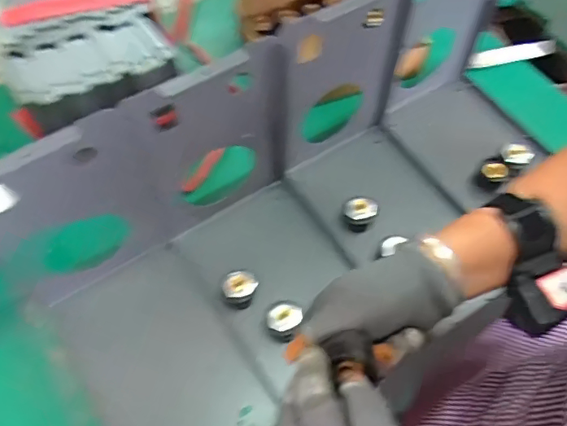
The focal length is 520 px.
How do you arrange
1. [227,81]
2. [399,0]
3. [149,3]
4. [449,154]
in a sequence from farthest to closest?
[449,154], [149,3], [399,0], [227,81]

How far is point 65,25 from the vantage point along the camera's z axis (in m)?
0.556

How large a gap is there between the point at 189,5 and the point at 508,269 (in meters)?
0.634

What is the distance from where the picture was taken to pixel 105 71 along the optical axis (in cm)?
52.4

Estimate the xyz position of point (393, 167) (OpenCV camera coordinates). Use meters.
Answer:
(0.139, -0.057, 0.652)

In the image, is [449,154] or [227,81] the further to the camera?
[449,154]

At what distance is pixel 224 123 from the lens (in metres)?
0.502

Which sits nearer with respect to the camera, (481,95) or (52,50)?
(52,50)

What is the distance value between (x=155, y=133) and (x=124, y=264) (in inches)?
6.86

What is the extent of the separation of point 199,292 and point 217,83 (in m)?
0.231

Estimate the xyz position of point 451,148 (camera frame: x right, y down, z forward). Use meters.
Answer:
(0.220, -0.083, 0.674)

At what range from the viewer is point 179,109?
43.7cm

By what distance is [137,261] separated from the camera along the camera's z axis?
1.823 ft

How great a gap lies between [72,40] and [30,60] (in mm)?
46

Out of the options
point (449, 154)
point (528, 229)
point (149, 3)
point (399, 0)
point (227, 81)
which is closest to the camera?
point (528, 229)

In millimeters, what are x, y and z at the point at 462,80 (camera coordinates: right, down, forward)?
(248, -182, 717)

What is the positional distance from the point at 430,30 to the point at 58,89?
42.8 centimetres

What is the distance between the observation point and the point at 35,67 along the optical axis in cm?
51.4

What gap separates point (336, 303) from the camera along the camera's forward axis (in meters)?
0.325

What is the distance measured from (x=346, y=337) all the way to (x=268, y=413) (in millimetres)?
225

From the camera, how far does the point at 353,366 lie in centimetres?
30.9

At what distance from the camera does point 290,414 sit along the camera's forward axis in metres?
0.289

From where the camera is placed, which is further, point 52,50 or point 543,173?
point 52,50
